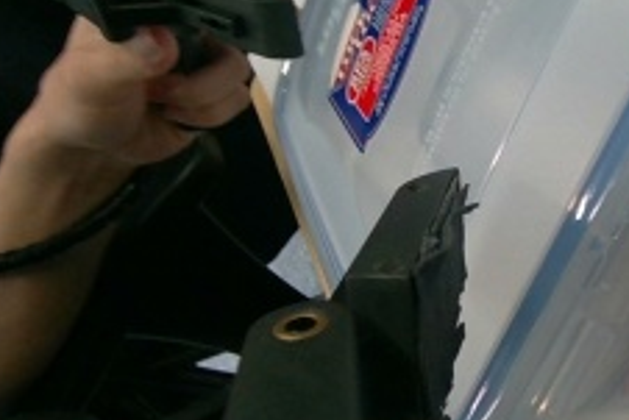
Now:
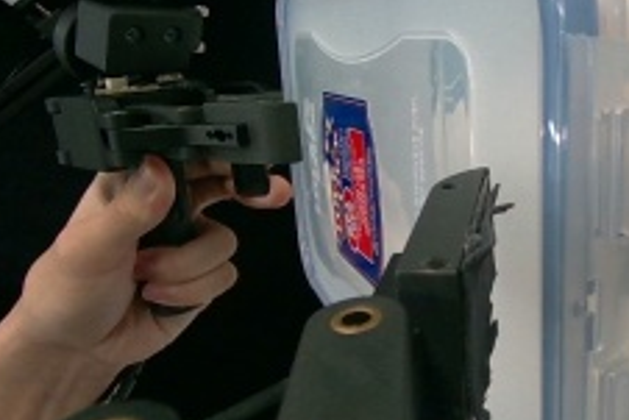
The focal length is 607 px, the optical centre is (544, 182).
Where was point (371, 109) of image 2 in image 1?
moved
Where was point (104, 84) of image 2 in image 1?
moved
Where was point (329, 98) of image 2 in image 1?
moved
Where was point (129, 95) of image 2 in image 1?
moved
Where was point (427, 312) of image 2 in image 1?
on the gripper
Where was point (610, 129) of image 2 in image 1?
moved
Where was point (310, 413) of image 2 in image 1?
on the gripper
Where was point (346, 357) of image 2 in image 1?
on the gripper
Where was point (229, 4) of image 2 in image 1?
out of view
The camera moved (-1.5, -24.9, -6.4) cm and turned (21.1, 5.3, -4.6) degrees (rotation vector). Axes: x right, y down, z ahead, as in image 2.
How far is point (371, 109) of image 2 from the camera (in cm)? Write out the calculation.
In image 1: it moved, so can't triangulate
Depth ≈ 20.4 cm
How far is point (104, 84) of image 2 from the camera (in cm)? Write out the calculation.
In image 1: it moved, so can't triangulate
Depth ≈ 26.9 cm
